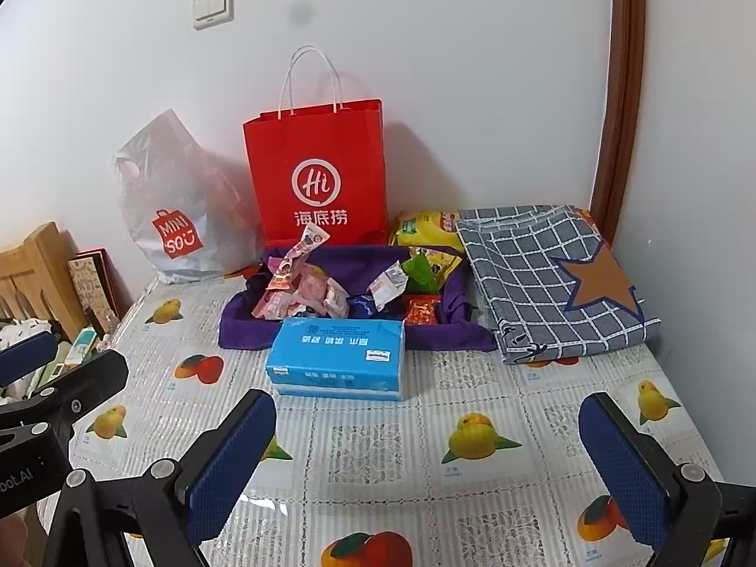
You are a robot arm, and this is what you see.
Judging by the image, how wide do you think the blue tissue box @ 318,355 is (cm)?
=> 9.3 cm.
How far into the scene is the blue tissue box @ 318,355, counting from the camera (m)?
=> 0.381 m.
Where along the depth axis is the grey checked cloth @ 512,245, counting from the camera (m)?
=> 0.626 m.
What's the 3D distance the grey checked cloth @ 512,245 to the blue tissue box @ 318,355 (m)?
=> 0.397 m.
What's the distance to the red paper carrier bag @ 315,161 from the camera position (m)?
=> 0.528 m.
